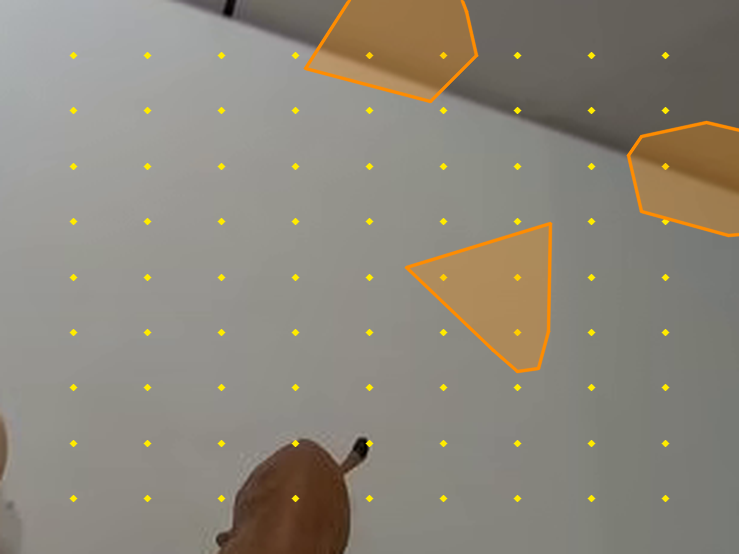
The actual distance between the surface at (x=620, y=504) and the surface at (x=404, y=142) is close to eighteen centimetres.
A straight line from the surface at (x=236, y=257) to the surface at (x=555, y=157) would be eighteen centimetres long.
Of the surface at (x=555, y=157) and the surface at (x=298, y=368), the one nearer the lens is the surface at (x=298, y=368).
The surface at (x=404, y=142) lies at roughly forty-one centimetres from the camera.
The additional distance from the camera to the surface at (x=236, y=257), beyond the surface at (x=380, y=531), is seven centimetres.
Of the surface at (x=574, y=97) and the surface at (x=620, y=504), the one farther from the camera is the surface at (x=574, y=97).
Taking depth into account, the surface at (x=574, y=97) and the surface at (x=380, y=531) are twenty-eight centimetres apart.
